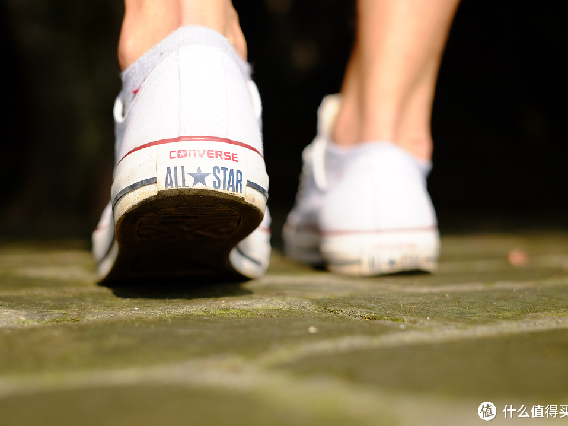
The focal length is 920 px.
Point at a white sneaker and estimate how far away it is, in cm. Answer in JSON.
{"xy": [188, 174], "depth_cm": 39.7}
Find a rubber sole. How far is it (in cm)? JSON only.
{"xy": [180, 235], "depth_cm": 43.2}
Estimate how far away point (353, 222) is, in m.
0.545
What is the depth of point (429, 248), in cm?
54.2
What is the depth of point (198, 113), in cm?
41.6
